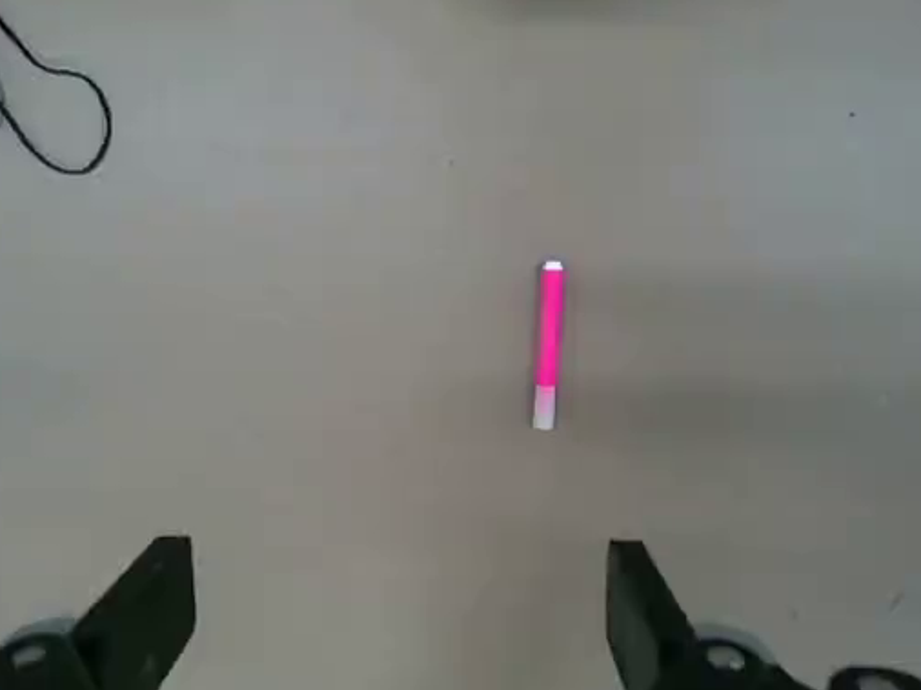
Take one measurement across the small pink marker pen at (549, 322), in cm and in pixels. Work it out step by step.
Real span ≈ 13.3 cm
Edge pixels: (544, 430), (553, 261)
Span in pixels = √((553 - 544)² + (430 - 261)²) = 169 px
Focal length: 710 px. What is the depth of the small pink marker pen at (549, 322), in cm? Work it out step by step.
Distance from the camera = focal length · real span / span in pixels = 710 · 13.3 / 169 = 55.9 cm
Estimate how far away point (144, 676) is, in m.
0.120
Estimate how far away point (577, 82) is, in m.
0.523
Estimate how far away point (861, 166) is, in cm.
52.5
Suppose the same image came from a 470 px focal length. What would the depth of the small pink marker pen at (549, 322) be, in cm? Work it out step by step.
Distance from the camera = focal length · real span / span in pixels = 470 · 13.3 / 169 = 37.0 cm
